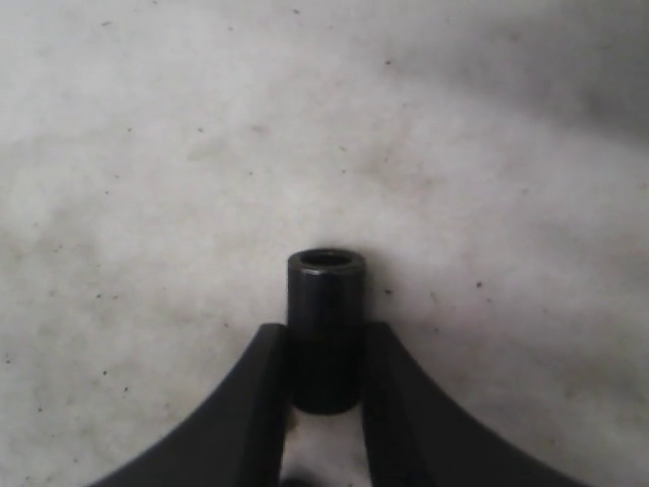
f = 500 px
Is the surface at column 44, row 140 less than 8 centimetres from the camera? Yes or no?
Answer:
no
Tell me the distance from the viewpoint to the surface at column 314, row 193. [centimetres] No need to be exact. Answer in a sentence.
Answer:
The depth of the surface at column 314, row 193 is 12 centimetres.
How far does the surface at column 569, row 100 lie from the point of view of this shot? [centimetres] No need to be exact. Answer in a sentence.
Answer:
Relative to the camera, the surface at column 569, row 100 sits at a depth of 10 centimetres.
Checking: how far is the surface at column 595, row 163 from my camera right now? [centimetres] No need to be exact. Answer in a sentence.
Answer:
Measured from the camera, the surface at column 595, row 163 is 10 centimetres away.
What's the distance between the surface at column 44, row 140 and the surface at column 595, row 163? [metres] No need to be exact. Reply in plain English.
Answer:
Straight-line distance, the surface at column 44, row 140 to the surface at column 595, row 163: 0.13 metres.
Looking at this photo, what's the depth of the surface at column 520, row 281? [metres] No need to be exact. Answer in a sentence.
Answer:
The camera is separated from the surface at column 520, row 281 by 0.11 metres.
